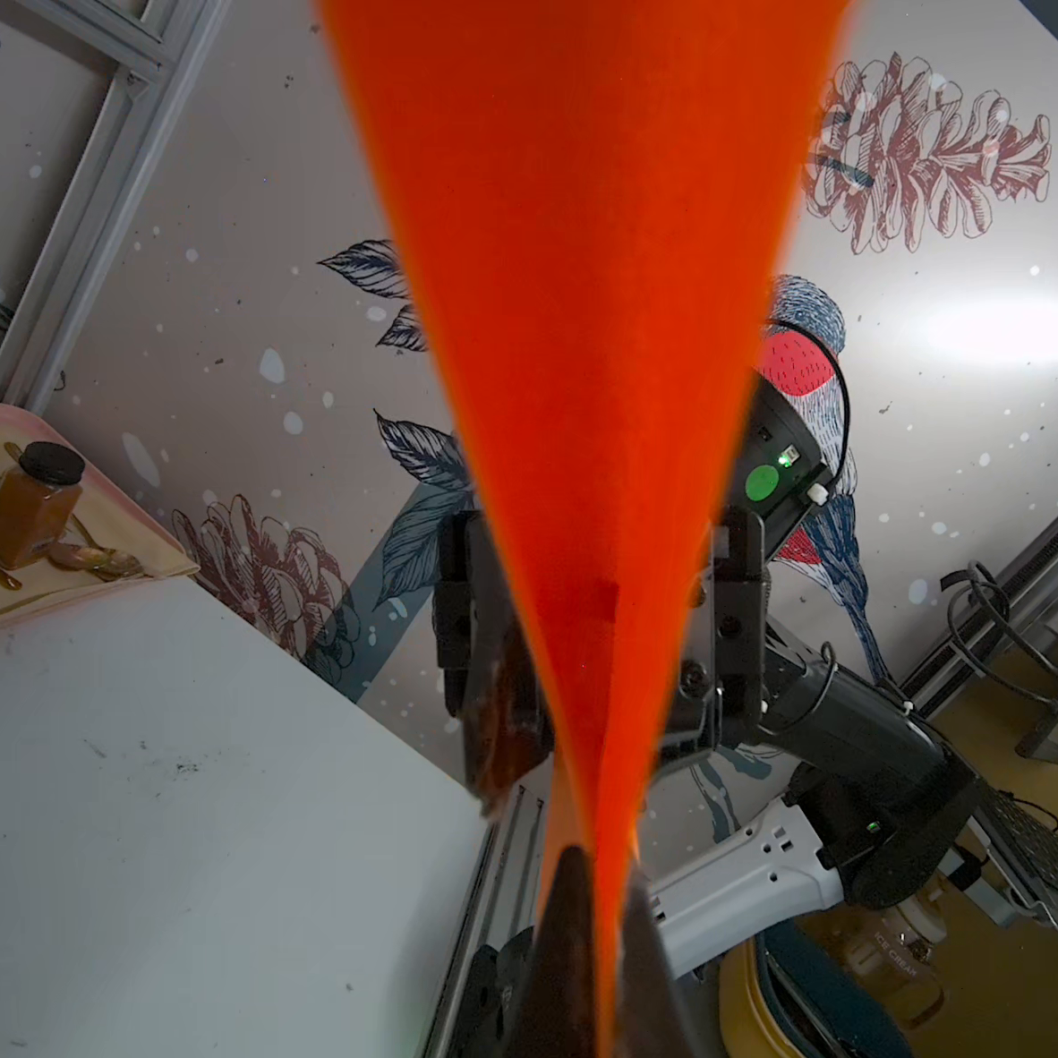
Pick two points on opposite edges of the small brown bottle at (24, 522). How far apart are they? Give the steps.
Physical span ~ 11.6 cm
Opposite edges: (5, 568), (59, 444)
Apparent span = sqrt((59 - 5)**2 + (568 - 444)**2) = 135 px
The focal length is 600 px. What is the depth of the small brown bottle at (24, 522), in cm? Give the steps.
Depth = focal length * physical span / apparent span = 600 * 11.6 / 135 = 51.6 cm
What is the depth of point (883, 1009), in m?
0.755
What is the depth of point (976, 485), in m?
0.657
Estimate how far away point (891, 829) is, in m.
0.407
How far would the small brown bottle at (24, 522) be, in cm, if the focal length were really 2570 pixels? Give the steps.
Depth = focal length * physical span / apparent span = 2570 * 11.6 / 135 = 220.8 cm
